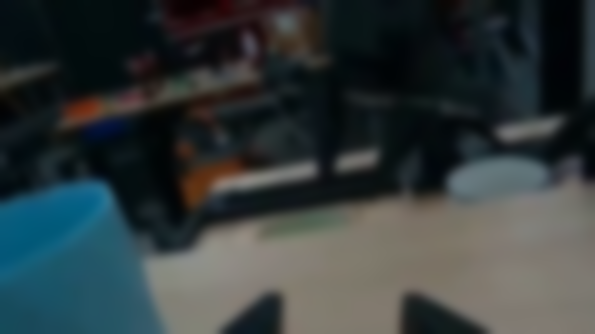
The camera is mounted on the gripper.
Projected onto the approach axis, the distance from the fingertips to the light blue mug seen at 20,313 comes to 40 millimeters.
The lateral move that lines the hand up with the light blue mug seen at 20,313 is 102 millimeters left.
